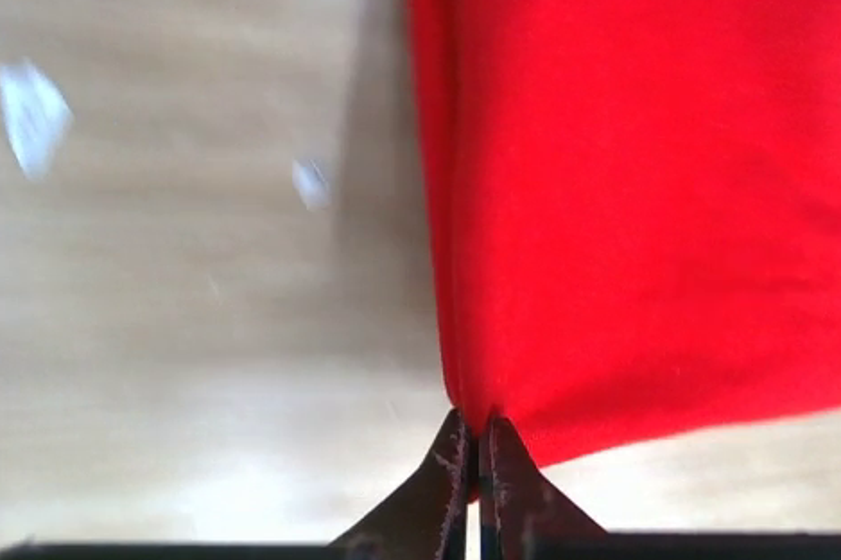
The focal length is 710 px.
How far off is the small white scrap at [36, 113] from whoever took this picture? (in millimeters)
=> ~116 millimeters.
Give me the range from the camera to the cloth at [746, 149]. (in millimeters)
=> ~164 millimeters.
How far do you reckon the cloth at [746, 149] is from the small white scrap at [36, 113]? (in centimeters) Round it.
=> ~14 centimeters.
